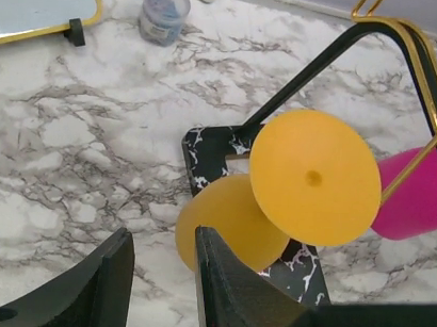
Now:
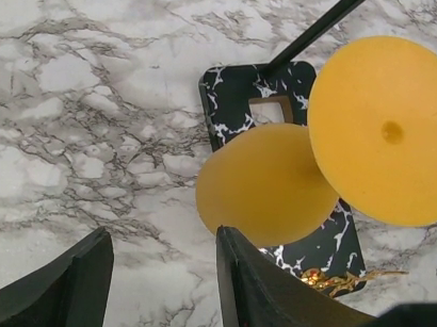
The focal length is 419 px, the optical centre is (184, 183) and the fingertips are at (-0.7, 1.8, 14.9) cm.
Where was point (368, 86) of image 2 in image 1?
[294, 145]
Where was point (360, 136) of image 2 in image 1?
[289, 181]
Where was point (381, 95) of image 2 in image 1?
[304, 151]
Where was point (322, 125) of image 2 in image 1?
[260, 172]
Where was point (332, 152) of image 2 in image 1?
[268, 192]
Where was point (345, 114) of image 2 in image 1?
[278, 165]
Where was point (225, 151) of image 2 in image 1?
[199, 197]
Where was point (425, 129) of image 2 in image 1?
[339, 176]
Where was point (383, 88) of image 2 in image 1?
[306, 147]
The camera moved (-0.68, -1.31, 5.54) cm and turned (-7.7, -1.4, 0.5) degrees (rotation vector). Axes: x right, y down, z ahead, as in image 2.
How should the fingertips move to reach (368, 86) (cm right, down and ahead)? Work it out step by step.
In image 1: (294, 145)
Lens distortion: small
Corrected for the turn = (294, 145) rotated by (7.7, 1.4, -0.5) degrees = (307, 86)
Disparity in x = 307 - 368 = -61 px
Pixels from centre = 307 - 184 = 123 px
Depth = (focal length * move right - pixels from centre * move ahead) / disparity = (419 * (-0.68) - 123 * 5.54) / (-61) = (-284.92 - 681.42) / (-61) = -966.34 / (-61) = 15.8 cm
Right of the camera = (x - centre x) * depth / focal length = (368 - 184) * 15.8 / 419 = 6.9 cm
Down from the camera = (y - centre y) * depth / focal length = (86 - 183) * 15.8 / 419 = -3.7 cm
Offset = (right, down, depth) - fingertips = (6.9, -3.7, 15.8) - (-0.7, 1.8, 14.9) = (7.6, -5.5, 0.9) cm
Between the fingers? no
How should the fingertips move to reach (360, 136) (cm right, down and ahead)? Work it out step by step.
In image 1: (289, 181)
Lens distortion: small
Corrected for the turn = (289, 181) rotated by (7.7, 1.4, -0.5) degrees = (301, 123)
Disparity in x = 301 - 360 = -59 px
Pixels from centre = 301 - 184 = 117 px
Depth = (focal length * move right - pixels from centre * move ahead) / disparity = (419 * (-0.68) - 117 * 5.54) / (-59) = (-284.92 - 648.18) / (-59) = -933.1 / (-59) = 15.8 cm
Right of the camera = (x - centre x) * depth / focal length = (360 - 184) * 15.8 / 419 = 6.6 cm
Down from the camera = (y - centre y) * depth / focal length = (136 - 183) * 15.8 / 419 = -1.8 cm
Offset = (right, down, depth) - fingertips = (6.6, -1.8, 15.8) - (-0.7, 1.8, 14.9) = (7.3, -3.6, 0.9) cm
Between the fingers? no
